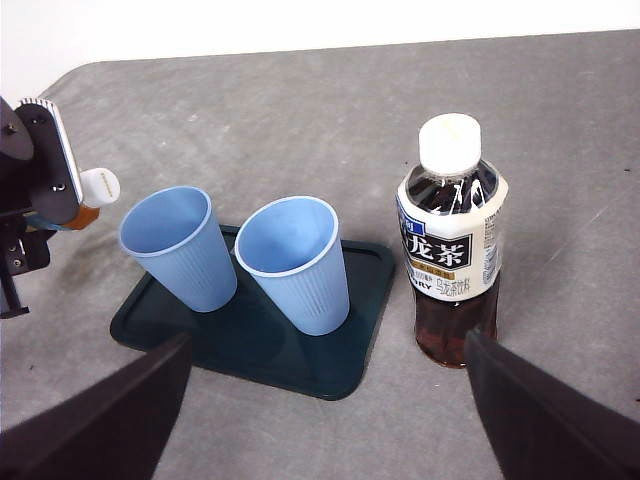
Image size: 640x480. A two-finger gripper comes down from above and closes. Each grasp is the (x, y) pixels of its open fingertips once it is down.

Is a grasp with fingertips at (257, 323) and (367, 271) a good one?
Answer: No

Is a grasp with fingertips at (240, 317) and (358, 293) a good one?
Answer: No

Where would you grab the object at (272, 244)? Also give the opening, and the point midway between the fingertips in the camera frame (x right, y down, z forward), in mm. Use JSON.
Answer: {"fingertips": [[244, 279], [347, 235]], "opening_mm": 90, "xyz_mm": [-25, 15, 362]}

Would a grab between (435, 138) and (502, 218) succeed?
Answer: Yes

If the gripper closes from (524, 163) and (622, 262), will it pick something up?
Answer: No

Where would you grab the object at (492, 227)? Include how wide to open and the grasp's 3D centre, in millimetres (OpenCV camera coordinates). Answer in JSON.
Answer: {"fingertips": [[378, 192], [526, 162]], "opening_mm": 81, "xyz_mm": [68, -34, 250]}

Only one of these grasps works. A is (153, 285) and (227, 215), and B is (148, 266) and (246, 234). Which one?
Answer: A

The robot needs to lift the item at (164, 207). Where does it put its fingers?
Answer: [[134, 268], [222, 212]]

